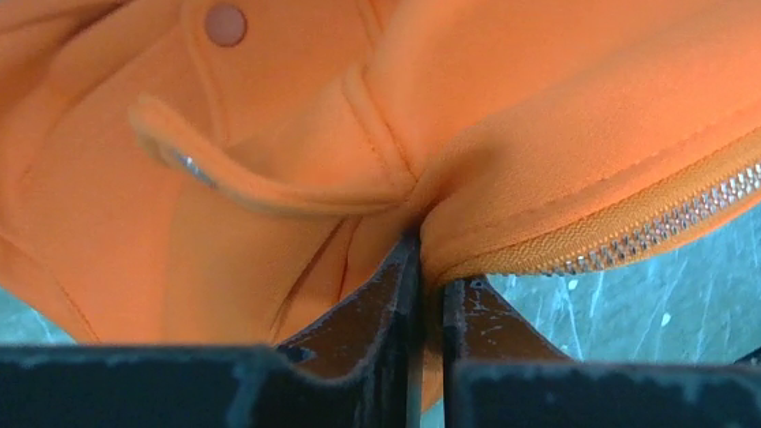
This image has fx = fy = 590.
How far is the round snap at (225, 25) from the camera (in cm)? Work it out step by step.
Physical size ≈ 1.9 cm
Opposite edges: (225, 3), (225, 47)
Size in pixels = 47 - 3 = 44 px
Distance from the camera = focal length · physical size / size in pixels = 590 · 1.9 / 44 = 25.5 cm
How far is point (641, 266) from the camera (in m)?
0.456
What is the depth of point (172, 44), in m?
0.248
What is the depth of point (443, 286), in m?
0.111
